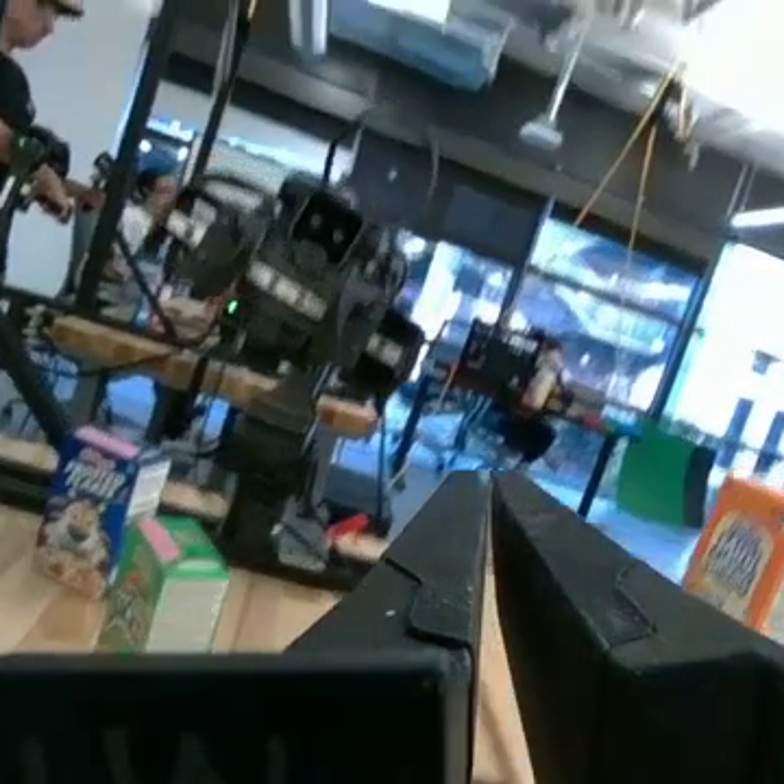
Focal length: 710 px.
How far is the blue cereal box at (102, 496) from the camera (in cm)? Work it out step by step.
Real span: about 12.8 cm
Endpoints: (70, 587), (123, 440)
Apparent span = sqrt((123 - 70)^2 + (587 - 440)^2) = 156 px
Depth = focal length * real span / apparent span = 710 * 12.8 / 156 = 58.3 cm
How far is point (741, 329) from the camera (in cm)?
465.9
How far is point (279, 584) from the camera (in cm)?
69.9
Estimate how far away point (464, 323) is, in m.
4.457
